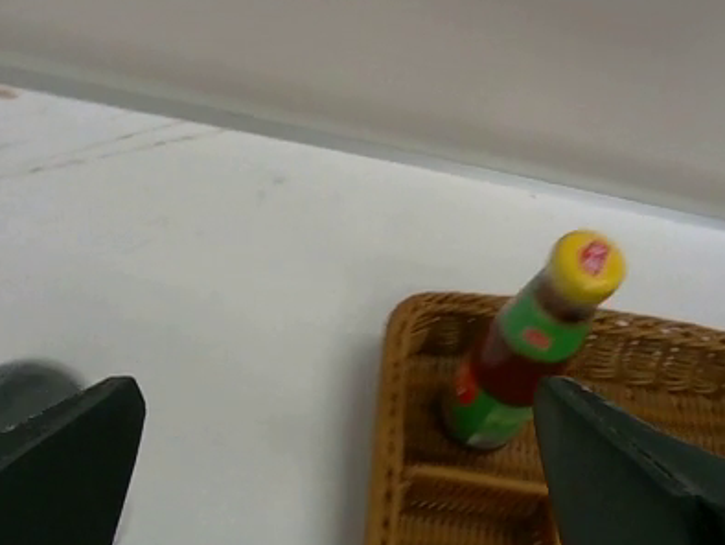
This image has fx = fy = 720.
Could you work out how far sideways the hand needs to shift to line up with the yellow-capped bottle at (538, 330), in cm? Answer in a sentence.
With respect to the gripper tips, the lateral displacement of the yellow-capped bottle at (538, 330) is 9.1 centimeters to the right.
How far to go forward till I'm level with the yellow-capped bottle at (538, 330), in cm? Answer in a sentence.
The yellow-capped bottle at (538, 330) lies ahead of the gripper tips, along the gripper axis, by 13.1 centimeters.
